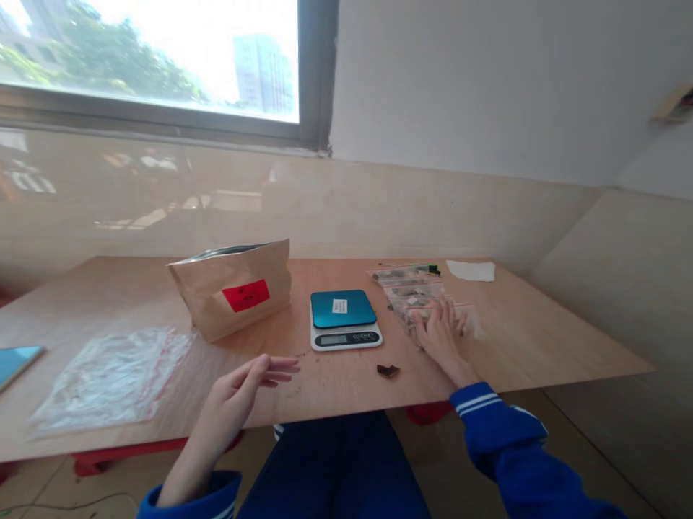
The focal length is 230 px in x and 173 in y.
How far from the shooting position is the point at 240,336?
0.442m

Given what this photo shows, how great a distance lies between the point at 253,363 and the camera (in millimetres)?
272

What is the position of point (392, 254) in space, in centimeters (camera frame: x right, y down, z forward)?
(14.6, -2.0, 71.8)

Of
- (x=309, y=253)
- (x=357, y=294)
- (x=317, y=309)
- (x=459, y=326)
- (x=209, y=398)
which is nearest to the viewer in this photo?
(x=209, y=398)

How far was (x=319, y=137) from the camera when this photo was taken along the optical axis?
0.532 m

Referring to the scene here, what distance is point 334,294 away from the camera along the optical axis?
53.5cm

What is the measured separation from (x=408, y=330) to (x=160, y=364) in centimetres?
42.4

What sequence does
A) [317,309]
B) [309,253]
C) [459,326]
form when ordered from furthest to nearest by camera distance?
[309,253]
[317,309]
[459,326]

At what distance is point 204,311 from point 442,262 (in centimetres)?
68.0

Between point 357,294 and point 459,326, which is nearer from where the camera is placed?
point 459,326

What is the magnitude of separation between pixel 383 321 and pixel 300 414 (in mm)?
252

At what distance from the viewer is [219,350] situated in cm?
41.0

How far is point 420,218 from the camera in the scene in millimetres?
674

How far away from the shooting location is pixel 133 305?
49.8cm

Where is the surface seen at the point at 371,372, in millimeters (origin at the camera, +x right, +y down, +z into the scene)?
(43, 252, 380)

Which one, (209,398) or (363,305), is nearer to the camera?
(209,398)

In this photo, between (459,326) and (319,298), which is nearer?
(459,326)

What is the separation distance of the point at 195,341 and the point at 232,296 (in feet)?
0.460

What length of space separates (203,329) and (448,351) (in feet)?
1.352

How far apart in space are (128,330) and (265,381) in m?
0.306

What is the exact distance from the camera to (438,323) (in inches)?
15.69

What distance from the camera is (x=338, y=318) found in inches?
18.28

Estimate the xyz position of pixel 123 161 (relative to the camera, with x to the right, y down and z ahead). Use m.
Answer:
(-1.980, -1.166, 2.199)
